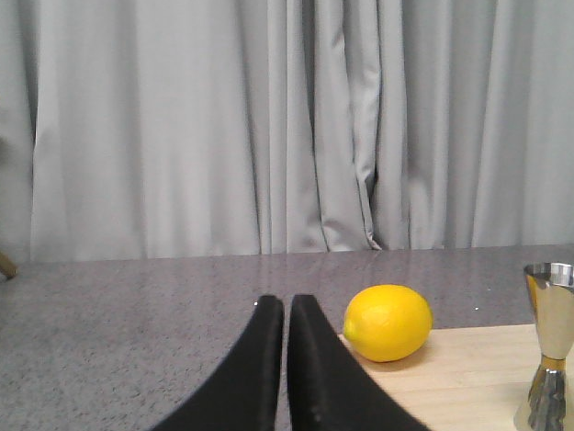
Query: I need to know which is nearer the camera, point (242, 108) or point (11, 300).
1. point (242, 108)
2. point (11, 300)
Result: 2.
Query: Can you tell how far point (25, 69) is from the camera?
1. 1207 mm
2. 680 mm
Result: 2.
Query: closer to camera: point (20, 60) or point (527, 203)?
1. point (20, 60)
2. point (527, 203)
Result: 1.
